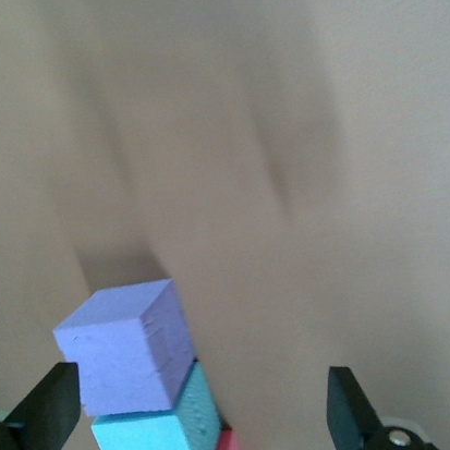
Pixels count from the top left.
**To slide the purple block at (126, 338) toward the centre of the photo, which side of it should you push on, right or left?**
left

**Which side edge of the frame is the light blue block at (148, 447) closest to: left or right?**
left

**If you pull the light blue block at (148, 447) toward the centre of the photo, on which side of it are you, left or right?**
right

